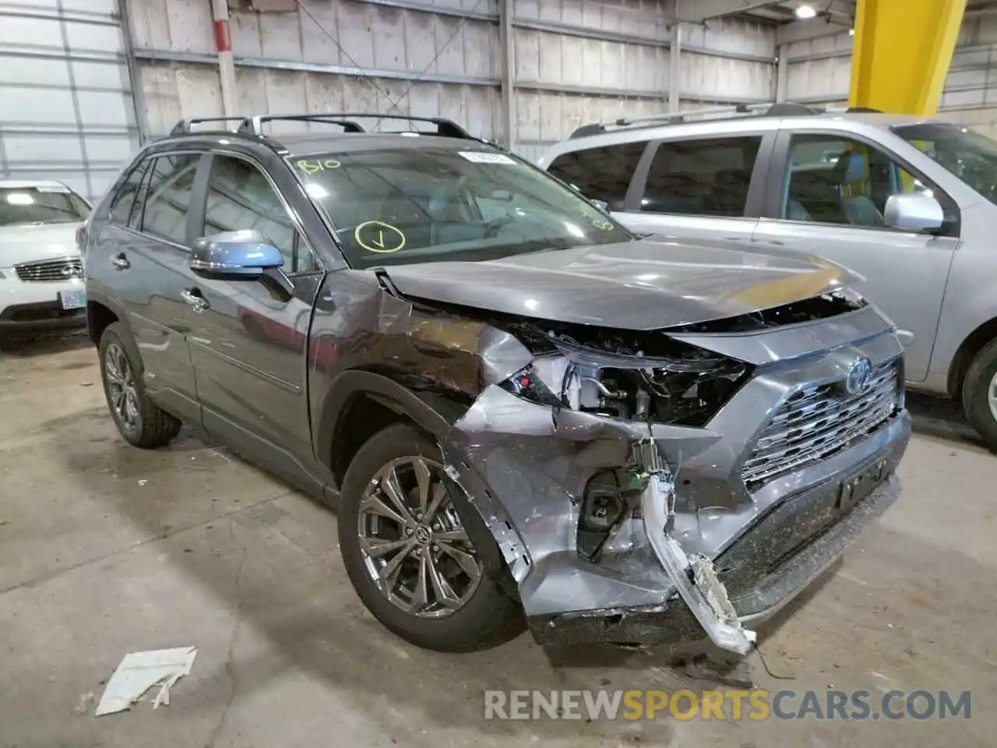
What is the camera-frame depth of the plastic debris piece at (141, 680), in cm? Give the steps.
Edges: (95, 714), (196, 649)
True size across the view ≈ 38.0 cm
Apparent size = sqrt((196 - 95)^2 + (714 - 649)^2) = 120 px
Focal length ≈ 760 px
Distance from the camera = focal length * true size / apparent size = 760 * 38.0 / 120 = 240.7 cm
